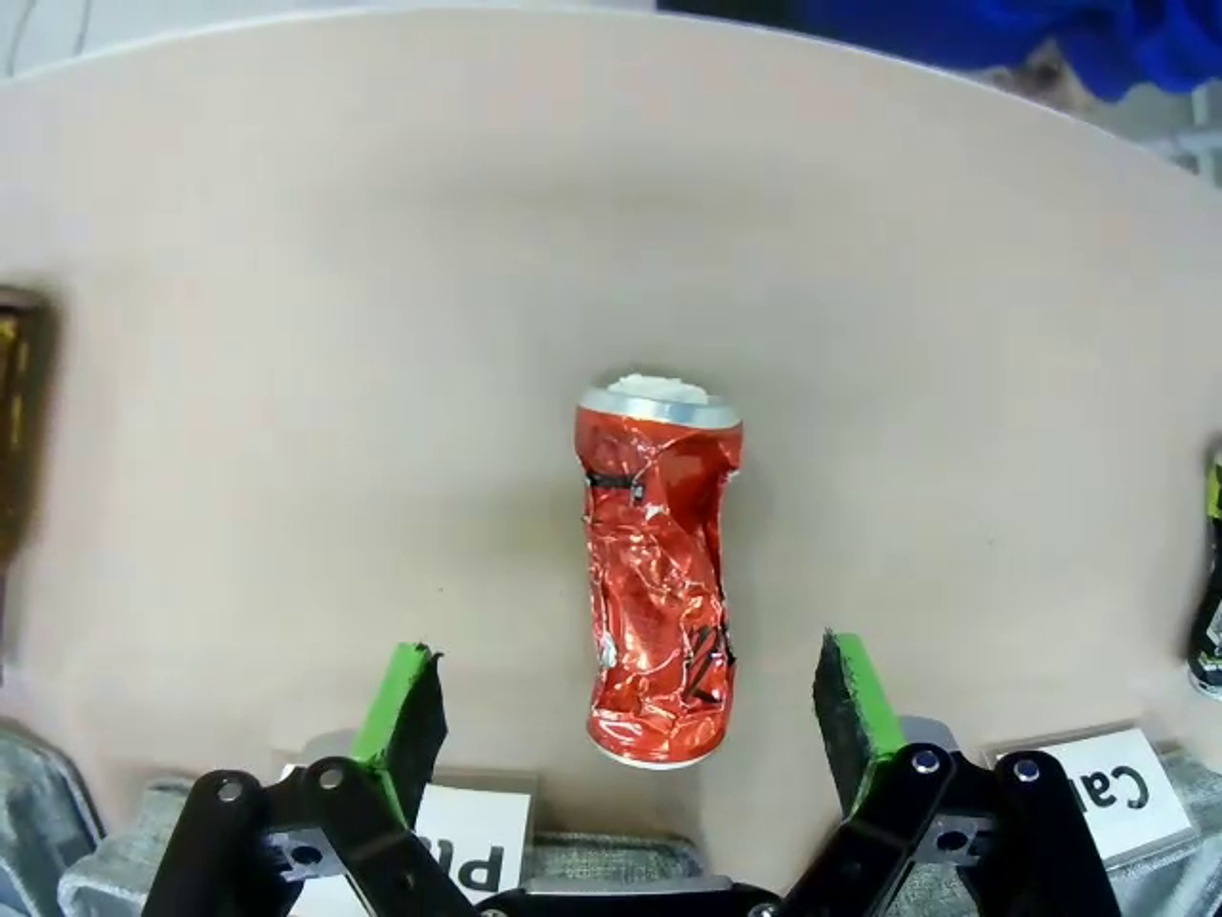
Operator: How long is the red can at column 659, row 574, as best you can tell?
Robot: It comes to about 129 mm.
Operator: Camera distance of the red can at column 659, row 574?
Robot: That's 214 mm.
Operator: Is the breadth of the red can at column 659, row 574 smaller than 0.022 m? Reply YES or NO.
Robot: NO
